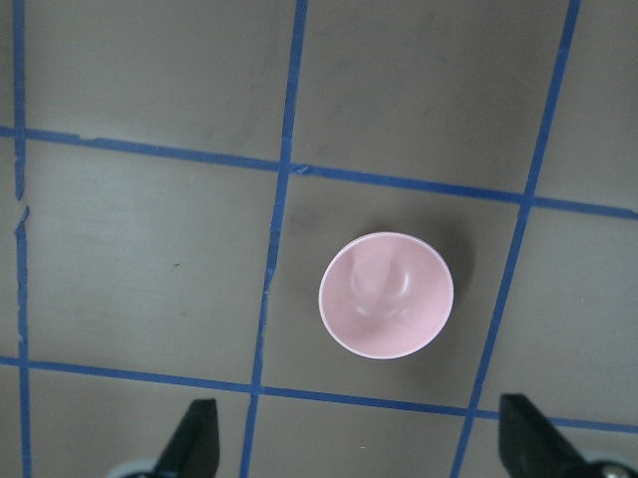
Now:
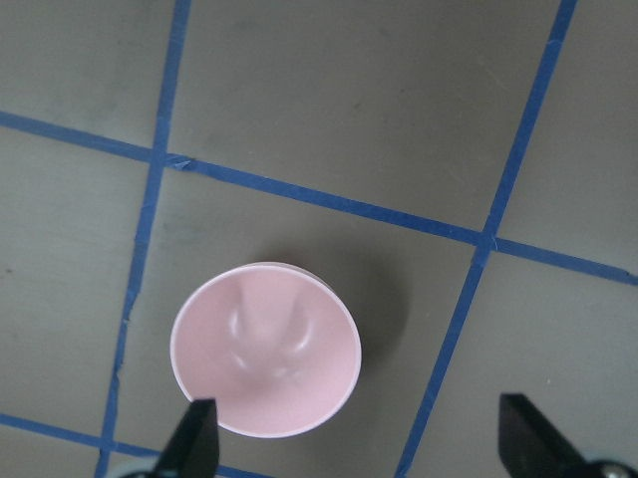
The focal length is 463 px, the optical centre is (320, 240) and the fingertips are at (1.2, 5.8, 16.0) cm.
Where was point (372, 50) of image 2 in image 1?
[434, 72]
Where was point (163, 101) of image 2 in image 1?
[286, 126]
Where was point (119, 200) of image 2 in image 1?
[257, 202]
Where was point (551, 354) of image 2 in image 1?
[582, 279]
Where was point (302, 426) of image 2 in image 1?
[414, 347]
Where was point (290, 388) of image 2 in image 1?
[396, 324]
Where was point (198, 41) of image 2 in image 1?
[308, 80]
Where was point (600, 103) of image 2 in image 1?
[600, 90]
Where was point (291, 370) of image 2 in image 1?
[395, 312]
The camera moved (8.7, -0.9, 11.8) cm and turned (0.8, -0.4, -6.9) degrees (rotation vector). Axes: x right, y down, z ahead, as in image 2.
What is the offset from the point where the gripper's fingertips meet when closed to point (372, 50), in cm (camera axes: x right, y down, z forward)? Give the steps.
In image 1: (434, 72)
Lens distortion: small
With the camera's turn undone = (434, 72) rotated by (-0.8, 0.4, 6.9) degrees = (456, 94)
Shift in x = 456 - 372 = 84 px
Pixels from centre = 456 - 320 = 136 px
Depth = (focal length * move right - pixels from centre * move ahead) / shift = (463 * 8.7 - 136 * 11.8) / 84 = (4028.1 - 1604.8) / 84 = 2423.3 / 84 = 28.8 cm
Right of the camera = (x - centre x) * depth / focal length = (372 - 320) * 28.8 / 463 = 3.2 cm
Down from the camera = (y - centre y) * depth / focal length = (50 - 240) * 28.8 / 463 = -11.8 cm
From the fingertips = (right, down, depth) - fingertips = (3.2, -11.8, 28.8) - (1.2, 5.8, 16.0) = (2.0, -17.6, 12.8) cm
Is that point where the fingertips would close? no
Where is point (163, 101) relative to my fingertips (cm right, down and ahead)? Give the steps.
In image 1: (286, 126)
Lens distortion: small
With the camera's turn undone = (286, 126) rotated by (-0.8, 0.4, 6.9) degrees = (303, 130)
Shift in x = 303 - 163 = 140 px
Pixels from centre = 303 - 320 = -17 px
Depth = (focal length * move right - pixels from centre * move ahead) / shift = (463 * 8.7 - (-17) * 11.8) / 140 = (4028.1 - (-200.6)) / 140 = 4228.7 / 140 = 30.2 cm
Right of the camera = (x - centre x) * depth / focal length = (163 - 320) * 30.2 / 463 = -10.2 cm
Down from the camera = (y - centre y) * depth / focal length = (101 - 240) * 30.2 / 463 = -9.1 cm
From the fingertips = (right, down, depth) - fingertips = (-10.2, -9.1, 30.2) - (1.2, 5.8, 16.0) = (-11.4, -14.9, 14.2) cm
Is that point where the fingertips would close? no
